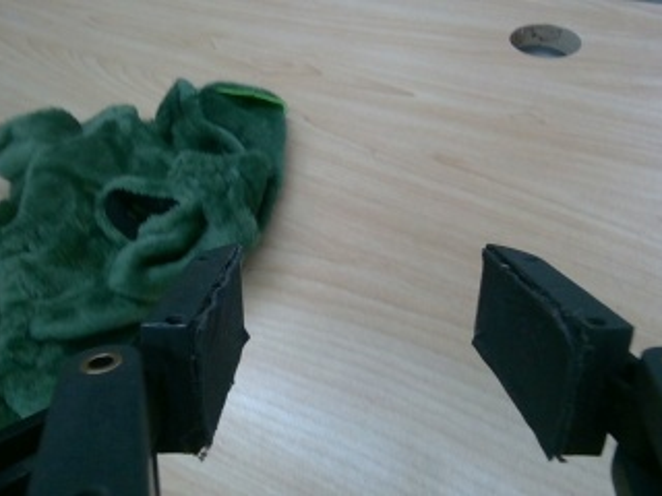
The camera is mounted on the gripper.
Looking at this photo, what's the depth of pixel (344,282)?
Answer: It's roughly 21.4cm from the lens.
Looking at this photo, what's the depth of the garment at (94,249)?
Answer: It's roughly 20.7cm from the lens.
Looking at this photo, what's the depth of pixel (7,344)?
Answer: It's roughly 17.7cm from the lens.
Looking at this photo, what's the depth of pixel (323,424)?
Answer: It's roughly 17.3cm from the lens.
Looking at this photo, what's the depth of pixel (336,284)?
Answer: It's roughly 21.3cm from the lens.
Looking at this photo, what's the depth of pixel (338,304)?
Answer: It's roughly 20.6cm from the lens.
